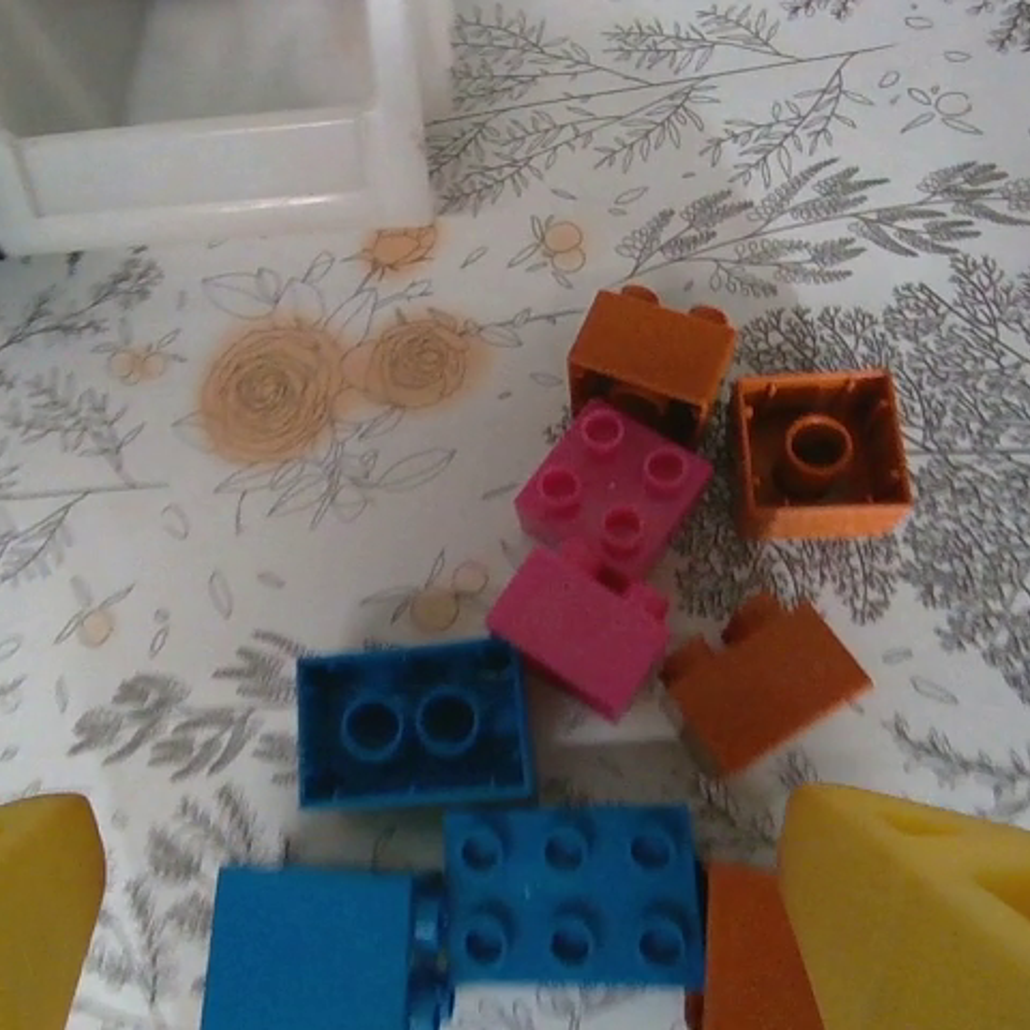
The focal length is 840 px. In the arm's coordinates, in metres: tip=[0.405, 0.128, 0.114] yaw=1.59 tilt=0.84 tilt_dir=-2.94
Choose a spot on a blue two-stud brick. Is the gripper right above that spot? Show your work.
Blue two-stud brick: at (415, 724)
Where the gripper would land: (517, 838)
Error right in the picture: about -0.021 m
Error up in the picture: about 0.022 m
Picture right, in the arm's axes = (cos(yaw), sin(yaw)) = (cos(1.59), sin(1.59)) = (-0.019, 1.000)
Picture up, in the arm's axes = (-sin(yaw), cos(yaw)) = (-1.000, -0.019)
Move = error right * picture right + error up * picture up = -0.021 * (-0.019, 1.000) + 0.022 * (-1.000, -0.019) = (-0.022, -0.021) m
Target = tip + move = (0.405, 0.128) + (-0.022, -0.021) = (0.383, 0.107) m
Distance to move = sqrt((-0.022)^2 + (-0.021)^2) = 0.030 m
Lined up (within 0.02 m)? 0.030 >= 0.02, so no
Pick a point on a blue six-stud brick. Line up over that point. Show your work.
Blue six-stud brick: at (571, 889)
Where the gripper would land: (517, 838)
Error right in the picture: about 0.010 m
Error up in the picture: about -0.009 m
Picture right, in the arm's axes = (cos(yaw), sin(yaw)) = (cos(1.59), sin(1.59)) = (-0.019, 1.000)
Picture up, in the arm's axes = (-sin(yaw), cos(yaw)) = (-1.000, -0.019)
Move = error right * picture right + error up * picture up = 0.010 * (-0.019, 1.000) + (-0.009) * (-1.000, -0.019) = (0.009, 0.010) m
Target = tip + move = (0.405, 0.128) + (0.009, 0.010) = (0.414, 0.138) m
Distance to move = sqrt(0.009^2 + 0.010^2) = 0.013 m
Already lined up (within 0.02 m)? 0.013 < 0.02, so yes
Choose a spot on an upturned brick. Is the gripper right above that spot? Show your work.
Upturned brick: at (818, 451)
Where the gripper would land: (517, 838)
Error right in the picture: about 0.071 m
Error up in the picture: about 0.078 m
Picture right, in the arm's axes = (cos(yaw), sin(yaw)) = (cos(1.59), sin(1.59)) = (-0.019, 1.000)
Picture up, in the arm's axes = (-sin(yaw), cos(yaw)) = (-1.000, -0.019)
Move = error right * picture right + error up * picture up = 0.071 * (-0.019, 1.000) + 0.078 * (-1.000, -0.019) = (-0.079, 0.070) m
Target = tip + move = (0.405, 0.128) + (-0.079, 0.070) = (0.326, 0.198) m
Distance to move = sqrt((-0.079)^2 + 0.070^2) = 0.106 m
Lined up (within 0.02 m)? 0.106 >= 0.02, so no
